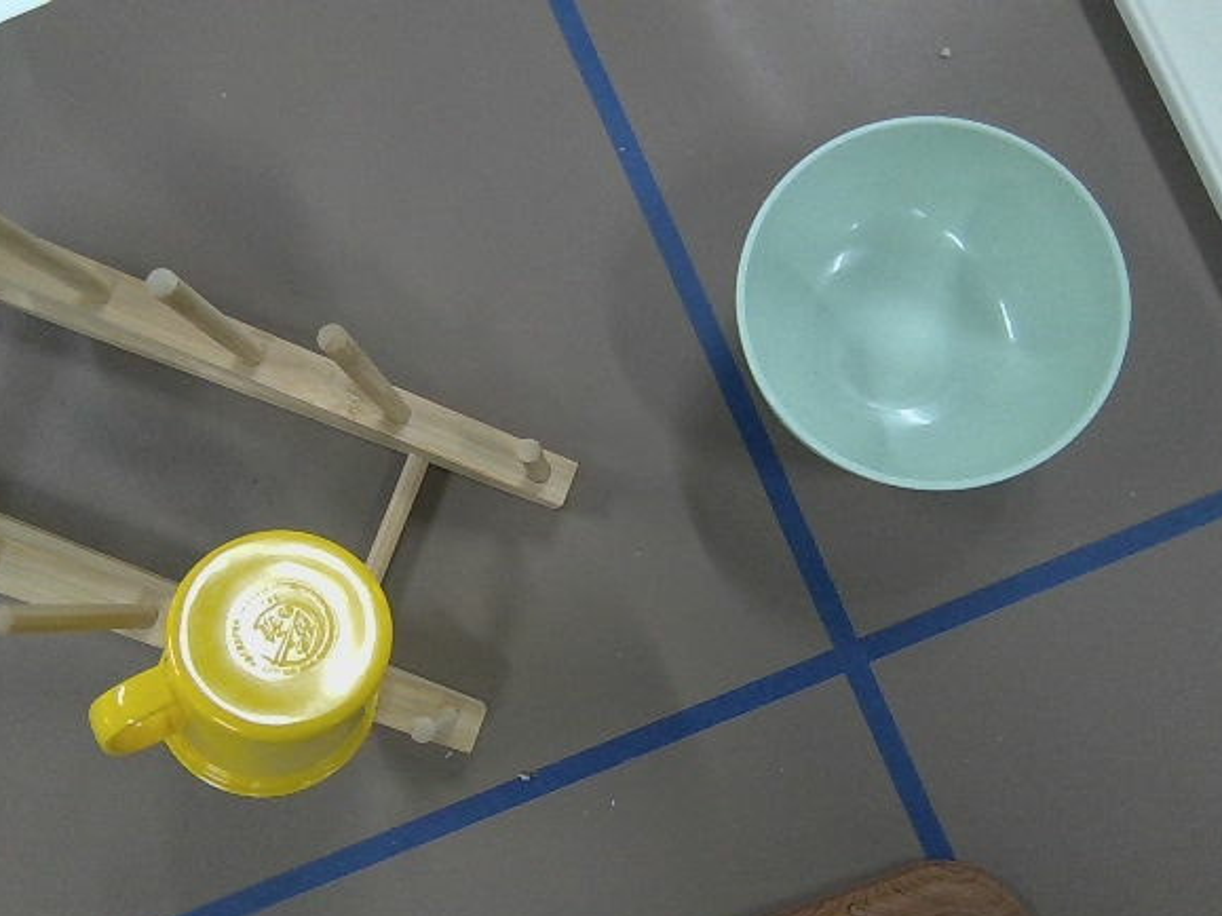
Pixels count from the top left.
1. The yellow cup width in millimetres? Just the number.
63
